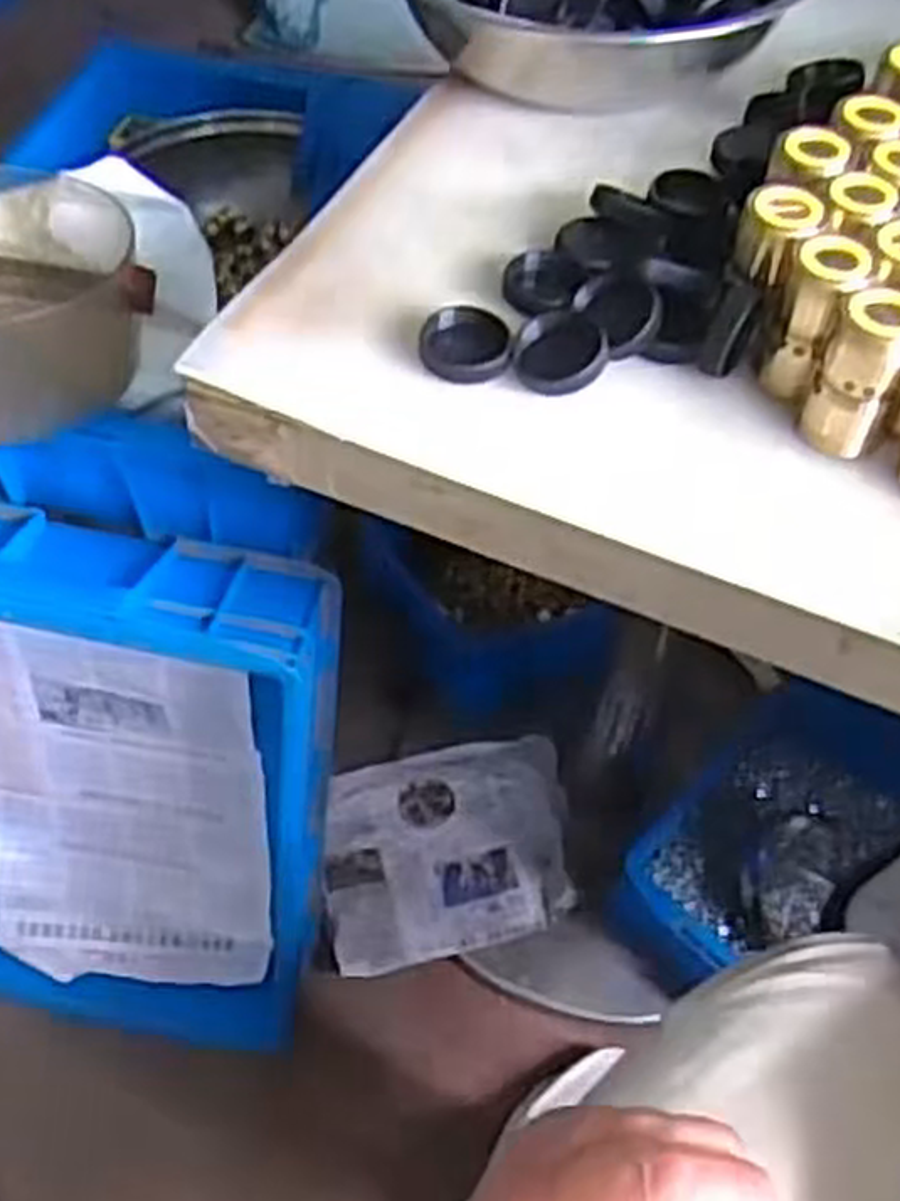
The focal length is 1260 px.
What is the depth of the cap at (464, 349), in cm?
62.5
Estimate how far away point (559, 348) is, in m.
0.61
